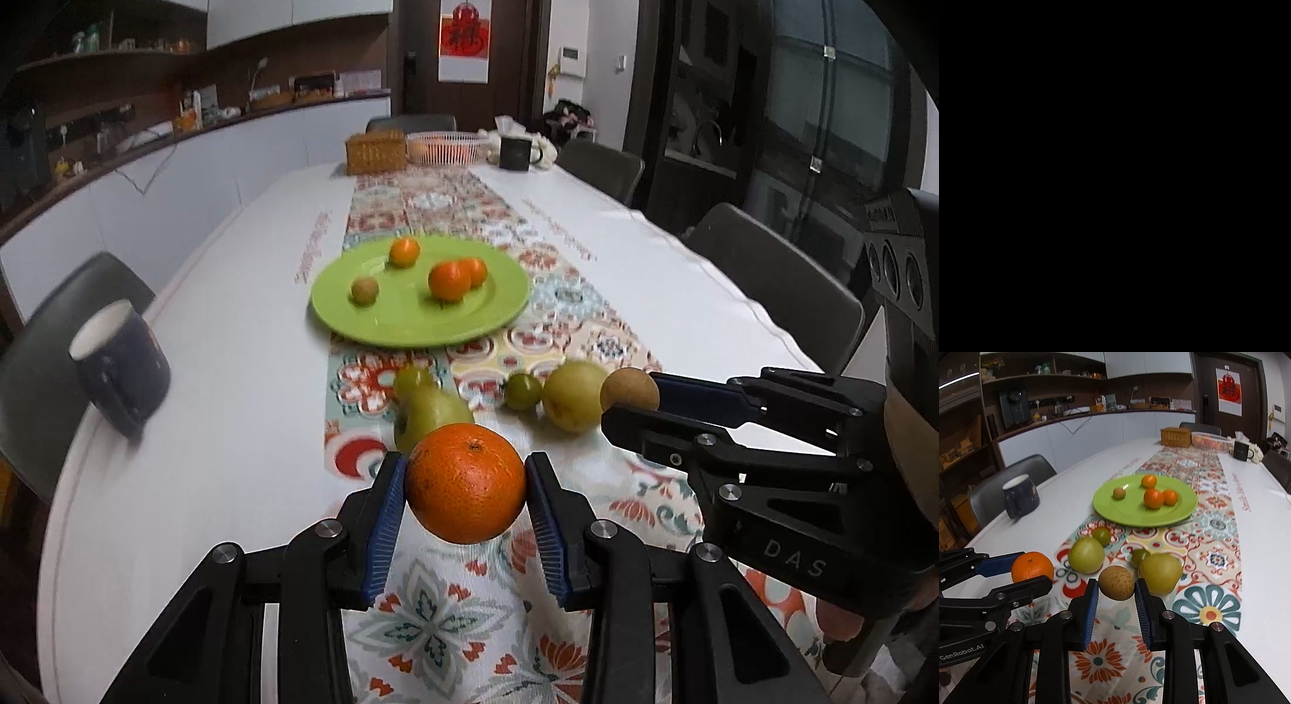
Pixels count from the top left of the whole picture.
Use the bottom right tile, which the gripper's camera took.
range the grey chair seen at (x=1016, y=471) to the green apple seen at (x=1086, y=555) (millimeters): 512
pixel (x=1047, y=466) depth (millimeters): 599
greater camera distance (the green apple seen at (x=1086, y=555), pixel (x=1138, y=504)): pixel (x=1138, y=504)
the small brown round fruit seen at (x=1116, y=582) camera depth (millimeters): 105
